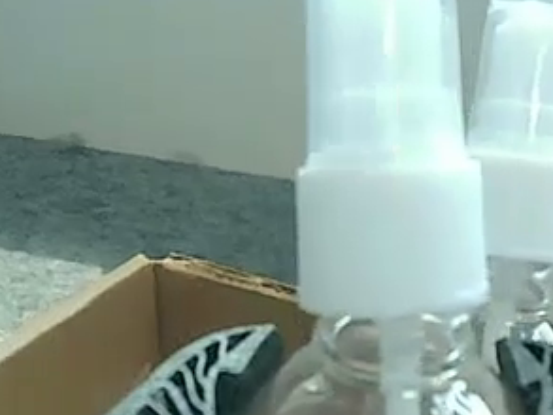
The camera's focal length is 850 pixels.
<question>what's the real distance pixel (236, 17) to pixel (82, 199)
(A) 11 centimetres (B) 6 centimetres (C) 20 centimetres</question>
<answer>A</answer>
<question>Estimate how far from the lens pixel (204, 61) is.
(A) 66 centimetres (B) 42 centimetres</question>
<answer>B</answer>
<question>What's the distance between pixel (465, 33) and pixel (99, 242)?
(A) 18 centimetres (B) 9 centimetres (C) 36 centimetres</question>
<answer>A</answer>
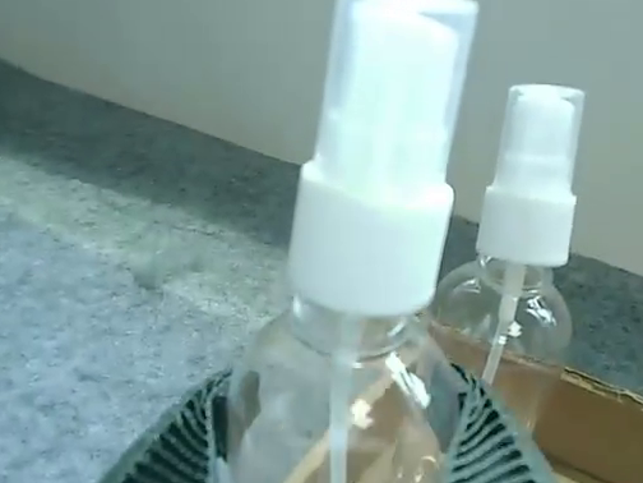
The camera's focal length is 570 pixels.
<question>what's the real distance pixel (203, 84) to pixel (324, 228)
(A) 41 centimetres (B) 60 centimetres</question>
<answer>A</answer>
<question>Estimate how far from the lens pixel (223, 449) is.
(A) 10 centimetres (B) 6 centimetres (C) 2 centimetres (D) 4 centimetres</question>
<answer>A</answer>
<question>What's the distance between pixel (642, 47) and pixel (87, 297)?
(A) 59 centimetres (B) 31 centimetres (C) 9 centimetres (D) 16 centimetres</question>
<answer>B</answer>
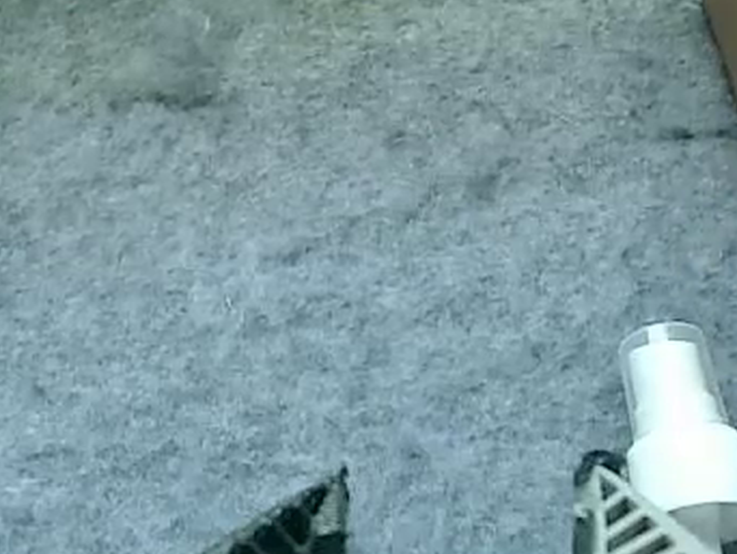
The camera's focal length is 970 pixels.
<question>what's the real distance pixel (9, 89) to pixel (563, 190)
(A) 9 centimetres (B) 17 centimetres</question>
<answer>B</answer>
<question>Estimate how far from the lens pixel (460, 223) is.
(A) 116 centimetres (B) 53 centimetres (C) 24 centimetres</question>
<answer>C</answer>
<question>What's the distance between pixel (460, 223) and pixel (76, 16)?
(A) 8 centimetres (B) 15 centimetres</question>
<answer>B</answer>
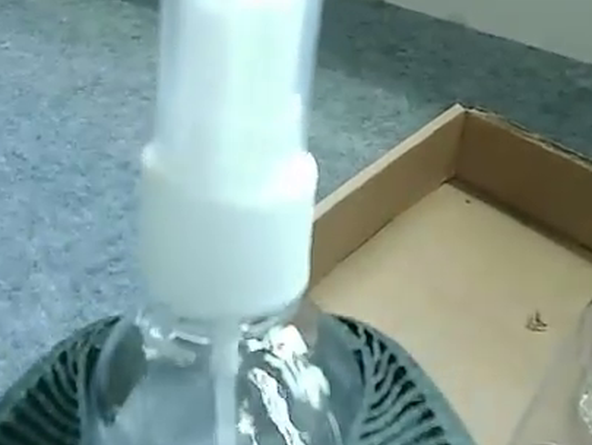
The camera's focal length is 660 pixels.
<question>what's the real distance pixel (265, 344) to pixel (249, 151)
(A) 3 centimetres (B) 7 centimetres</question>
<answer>A</answer>
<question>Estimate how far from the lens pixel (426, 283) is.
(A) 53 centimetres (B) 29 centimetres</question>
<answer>B</answer>
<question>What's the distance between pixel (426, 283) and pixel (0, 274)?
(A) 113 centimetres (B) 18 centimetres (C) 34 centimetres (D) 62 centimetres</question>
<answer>B</answer>
